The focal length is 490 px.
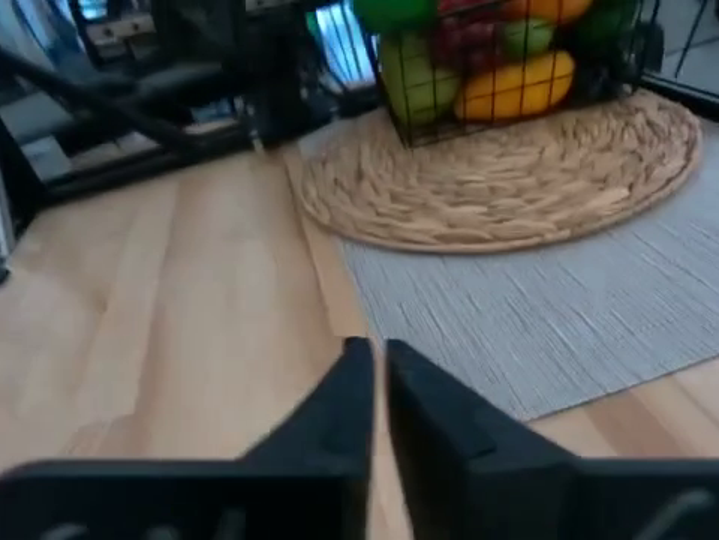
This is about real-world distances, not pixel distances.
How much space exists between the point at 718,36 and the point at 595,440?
3746mm

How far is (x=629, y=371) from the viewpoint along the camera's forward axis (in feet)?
0.858

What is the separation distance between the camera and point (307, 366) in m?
0.309

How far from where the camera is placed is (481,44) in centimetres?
44.7

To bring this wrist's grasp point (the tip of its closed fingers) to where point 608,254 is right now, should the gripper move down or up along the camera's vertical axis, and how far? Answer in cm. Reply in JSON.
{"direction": "up", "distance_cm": 3.0}

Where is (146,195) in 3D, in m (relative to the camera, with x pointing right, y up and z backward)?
(-0.264, 0.092, -0.589)

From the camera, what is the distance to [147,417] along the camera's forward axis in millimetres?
299

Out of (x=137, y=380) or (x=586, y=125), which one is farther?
(x=586, y=125)

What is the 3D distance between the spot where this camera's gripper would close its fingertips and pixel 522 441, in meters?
0.049

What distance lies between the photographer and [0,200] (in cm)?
55.9

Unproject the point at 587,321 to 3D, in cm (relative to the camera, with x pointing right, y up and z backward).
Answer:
(13.6, -3.1, -29.5)

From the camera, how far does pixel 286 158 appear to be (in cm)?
59.2

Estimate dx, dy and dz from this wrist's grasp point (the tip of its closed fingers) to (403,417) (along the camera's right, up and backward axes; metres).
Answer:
(0.002, -0.007, 0.024)

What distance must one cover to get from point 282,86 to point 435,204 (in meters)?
0.311

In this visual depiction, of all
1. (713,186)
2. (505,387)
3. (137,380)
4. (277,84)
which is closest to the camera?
(505,387)

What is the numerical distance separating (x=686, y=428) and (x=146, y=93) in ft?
2.668

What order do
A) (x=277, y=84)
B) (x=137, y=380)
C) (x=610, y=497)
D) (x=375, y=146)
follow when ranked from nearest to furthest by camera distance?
(x=610, y=497) → (x=137, y=380) → (x=375, y=146) → (x=277, y=84)

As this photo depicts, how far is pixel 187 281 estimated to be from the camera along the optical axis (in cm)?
41.6

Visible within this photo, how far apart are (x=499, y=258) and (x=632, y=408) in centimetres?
14.1

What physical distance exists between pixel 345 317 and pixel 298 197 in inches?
7.86

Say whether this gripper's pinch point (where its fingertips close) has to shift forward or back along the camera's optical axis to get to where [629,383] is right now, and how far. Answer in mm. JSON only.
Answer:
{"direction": "forward", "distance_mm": 146}

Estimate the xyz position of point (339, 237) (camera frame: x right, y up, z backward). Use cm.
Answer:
(-1.8, 2.8, -42.2)

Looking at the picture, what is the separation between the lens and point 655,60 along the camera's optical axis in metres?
0.599

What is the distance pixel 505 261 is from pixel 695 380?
13.7 cm

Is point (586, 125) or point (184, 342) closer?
point (184, 342)

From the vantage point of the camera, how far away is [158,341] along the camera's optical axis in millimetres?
358

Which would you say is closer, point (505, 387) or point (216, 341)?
point (505, 387)
